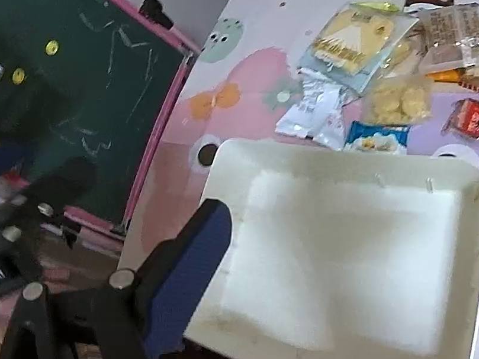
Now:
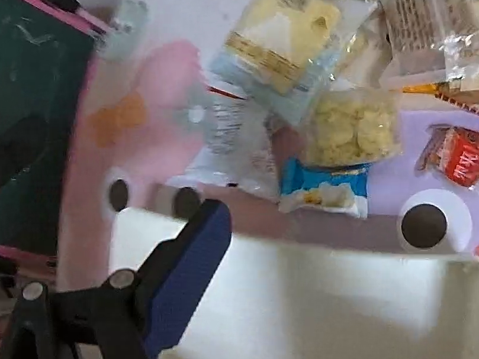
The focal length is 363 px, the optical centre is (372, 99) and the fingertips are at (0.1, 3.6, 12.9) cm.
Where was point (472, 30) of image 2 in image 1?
out of view
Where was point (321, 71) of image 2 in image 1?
[379, 60]
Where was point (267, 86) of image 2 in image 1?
[342, 69]
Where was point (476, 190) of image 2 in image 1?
out of view
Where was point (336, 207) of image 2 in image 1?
[384, 150]
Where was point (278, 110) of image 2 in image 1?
[349, 84]
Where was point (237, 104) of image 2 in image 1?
[319, 81]
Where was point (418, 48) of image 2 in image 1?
[444, 45]
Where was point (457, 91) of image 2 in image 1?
[472, 77]
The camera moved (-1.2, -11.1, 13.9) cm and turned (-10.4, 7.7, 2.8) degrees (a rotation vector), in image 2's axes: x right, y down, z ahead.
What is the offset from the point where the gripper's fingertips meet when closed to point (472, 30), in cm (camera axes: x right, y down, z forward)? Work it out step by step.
In image 1: out of view, so can't triangulate
Depth by eye ≈ 29.9 cm
Right of the camera ≈ 8.6 cm
Down from the camera ≈ -5.9 cm
Offset = (right, down, depth) - fingertips = (8.6, -5.9, 29.9) - (0.1, 3.6, 12.9) = (8.5, -9.5, 17.0) cm
If I closed now, would that point be between the fingertips? no
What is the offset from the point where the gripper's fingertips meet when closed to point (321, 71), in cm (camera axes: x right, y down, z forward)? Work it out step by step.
In image 1: (379, 60)
Lens distortion: small
With the camera's turn undone = (379, 60) rotated by (10.4, -7.7, -2.8) degrees = (326, -8)
Parallax in y = -8 - 71 = -79 px
Pixels from centre = -8 - 99 = -107 px
Depth = (focal length · move down - pixels from centre · move ahead) / parallax = (363 · (-11.1) - (-107) · 13.9) / (-79) = (-4029.3 - (-1487.3)) / (-79) = -2542 / (-79) = 32.2 cm
Right of the camera = (x - centre x) · depth / focal length = (321 - 372) · 32.2 / 363 = -4.5 cm
Down from the camera = (y - centre y) · depth / focal length = (71 - 99) · 32.2 / 363 = -2.5 cm
Offset = (right, down, depth) - fingertips = (-4.5, -2.5, 32.2) - (0.1, 3.6, 12.9) = (-4.6, -6.1, 19.3) cm
If I closed now, would that point be between the fingertips? no
